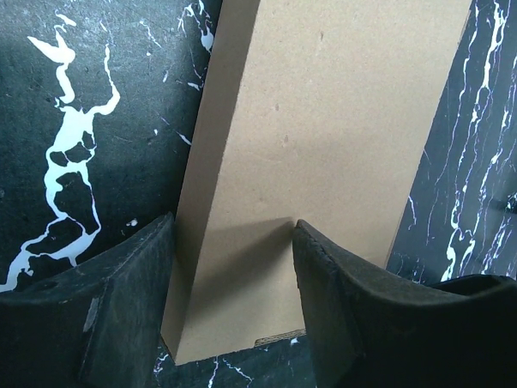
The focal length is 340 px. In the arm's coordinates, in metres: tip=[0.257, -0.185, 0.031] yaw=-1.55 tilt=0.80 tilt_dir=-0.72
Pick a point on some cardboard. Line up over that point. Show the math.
Cardboard: pixel (329, 68)
Spot straight below the gripper: (232, 227)
Gap right in the image ≈ 0.036 m
Gap up in the image ≈ 0.067 m
Image right, in the arm's axes = (cos(yaw), sin(yaw)) = (cos(-1.55), sin(-1.55)) = (0.021, -1.000)
Image up, in the arm's axes = (-sin(yaw), cos(yaw)) = (1.000, 0.021)
Move = gap right × image right + gap up × image up = 0.036 × (0.021, -1.000) + 0.067 × (1.000, 0.021) = (0.068, -0.035) m
Target = tip + move = (0.257, -0.185) + (0.068, -0.035) = (0.325, -0.220) m
Length of the move = √(0.068² + (-0.035)²) = 0.076 m
Lined up already (within 0.02 m)? 0.076 ≥ 0.02, so no
